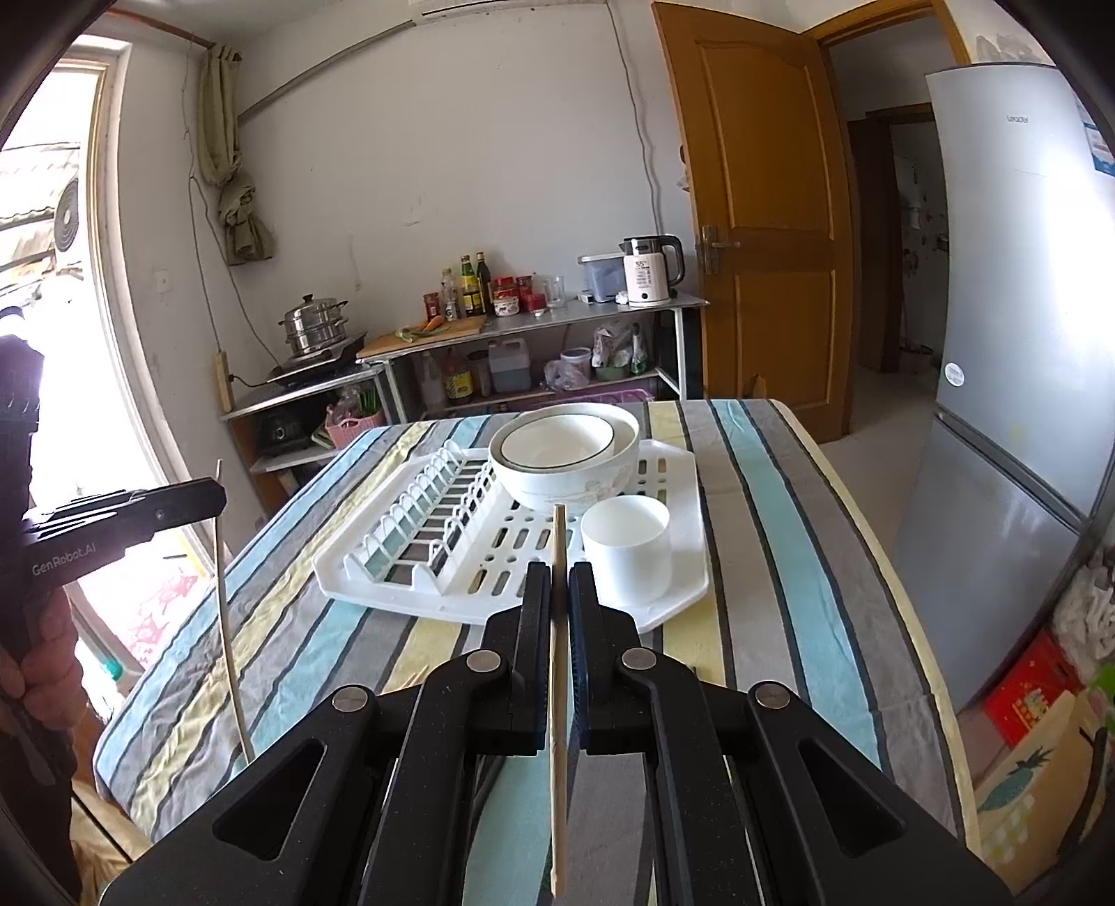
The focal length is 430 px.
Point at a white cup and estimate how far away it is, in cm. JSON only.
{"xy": [621, 520], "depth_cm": 33.5}
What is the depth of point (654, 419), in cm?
62.0
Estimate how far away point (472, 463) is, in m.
0.575
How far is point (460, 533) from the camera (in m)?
0.445
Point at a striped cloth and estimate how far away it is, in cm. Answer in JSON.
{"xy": [807, 605], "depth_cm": 29.1}
